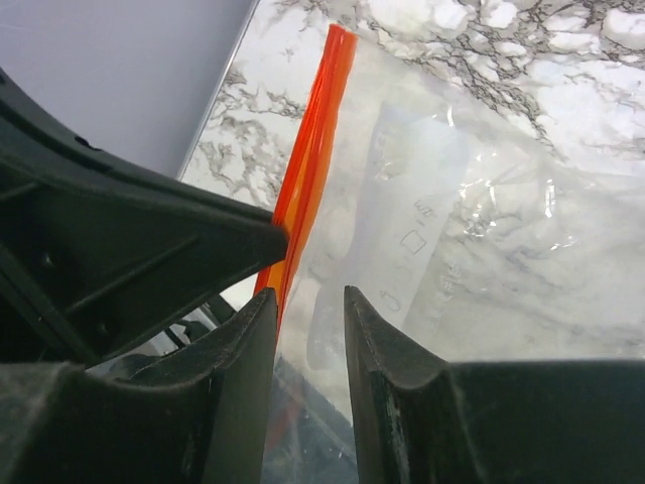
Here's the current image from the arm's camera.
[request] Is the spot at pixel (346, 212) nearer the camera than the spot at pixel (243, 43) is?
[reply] yes
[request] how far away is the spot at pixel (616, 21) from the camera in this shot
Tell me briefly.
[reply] 0.269m.
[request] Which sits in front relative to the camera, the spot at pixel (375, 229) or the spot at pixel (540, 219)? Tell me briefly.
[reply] Going with the spot at pixel (540, 219).
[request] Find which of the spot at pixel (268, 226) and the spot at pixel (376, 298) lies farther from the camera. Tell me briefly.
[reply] Probably the spot at pixel (376, 298).
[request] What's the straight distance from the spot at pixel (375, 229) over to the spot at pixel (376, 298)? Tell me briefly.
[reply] About 0.062m.
